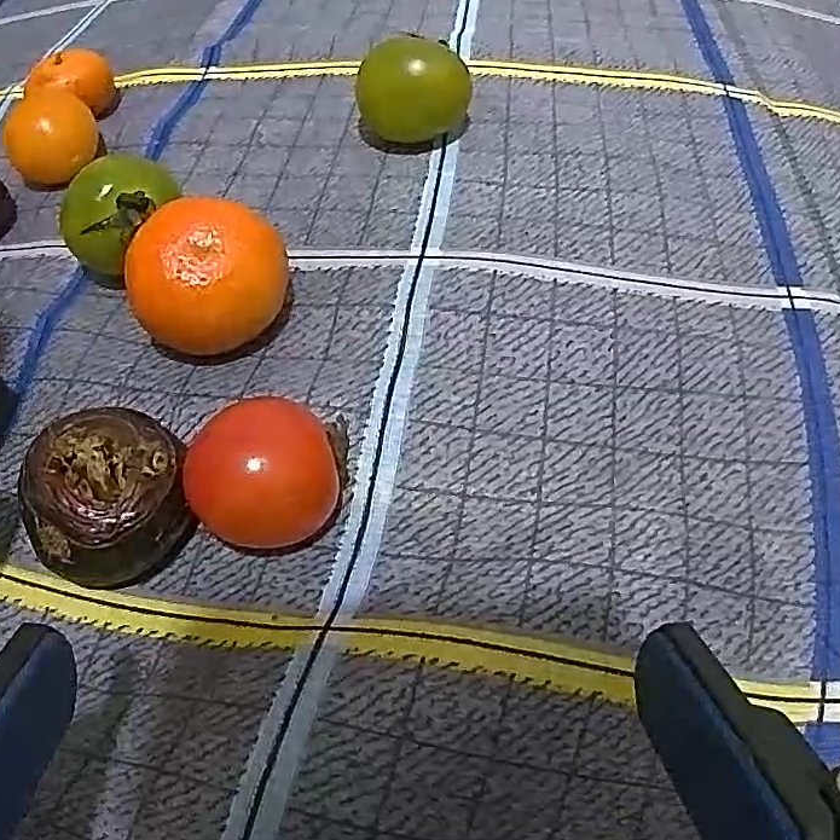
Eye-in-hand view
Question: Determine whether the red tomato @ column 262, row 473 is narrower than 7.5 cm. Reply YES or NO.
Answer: YES

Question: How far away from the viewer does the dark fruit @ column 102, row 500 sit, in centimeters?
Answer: The dark fruit @ column 102, row 500 sits about 14.6 cm away.

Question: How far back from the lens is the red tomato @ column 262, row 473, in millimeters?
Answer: I'd estimate 142 mm.

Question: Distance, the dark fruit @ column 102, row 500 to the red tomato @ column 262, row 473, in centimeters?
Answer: Roughly 3.5 cm.

